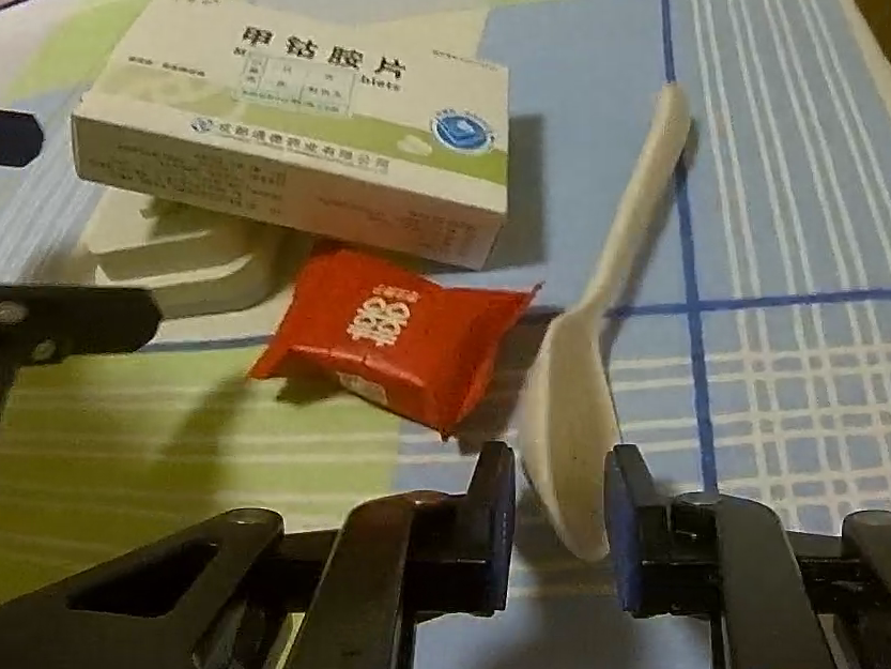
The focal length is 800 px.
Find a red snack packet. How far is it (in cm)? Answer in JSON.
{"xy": [395, 330], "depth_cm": 19.7}
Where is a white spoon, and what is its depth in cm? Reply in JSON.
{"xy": [572, 406], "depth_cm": 18.1}
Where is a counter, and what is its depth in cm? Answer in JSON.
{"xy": [828, 175], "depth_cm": 23.8}
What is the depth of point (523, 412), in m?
0.178
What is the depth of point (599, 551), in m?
0.162
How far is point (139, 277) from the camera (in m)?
0.225
